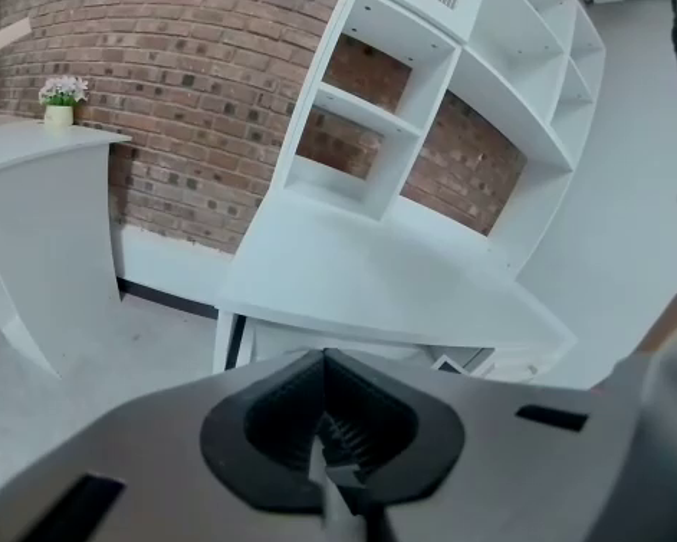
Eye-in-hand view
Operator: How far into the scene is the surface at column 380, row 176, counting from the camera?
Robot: Approximately 22.6 in
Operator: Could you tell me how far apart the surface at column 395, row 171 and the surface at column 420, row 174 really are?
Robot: Approximately 13.8 in
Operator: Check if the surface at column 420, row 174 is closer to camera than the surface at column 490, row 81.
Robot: No
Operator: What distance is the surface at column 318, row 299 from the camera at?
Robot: Approximately 8.5 in
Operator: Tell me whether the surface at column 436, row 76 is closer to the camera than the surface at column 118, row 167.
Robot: Yes
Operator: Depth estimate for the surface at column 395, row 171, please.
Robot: Approximately 19.6 in
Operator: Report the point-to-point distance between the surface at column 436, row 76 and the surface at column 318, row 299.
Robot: Approximately 22.6 in
